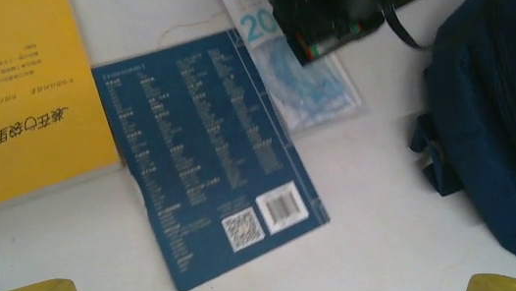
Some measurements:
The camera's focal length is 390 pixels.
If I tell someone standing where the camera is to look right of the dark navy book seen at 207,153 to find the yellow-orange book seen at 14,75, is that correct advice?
No
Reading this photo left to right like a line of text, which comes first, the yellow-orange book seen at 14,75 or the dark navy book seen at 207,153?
The yellow-orange book
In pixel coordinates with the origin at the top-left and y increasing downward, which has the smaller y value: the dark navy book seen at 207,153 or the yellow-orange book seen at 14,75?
The yellow-orange book
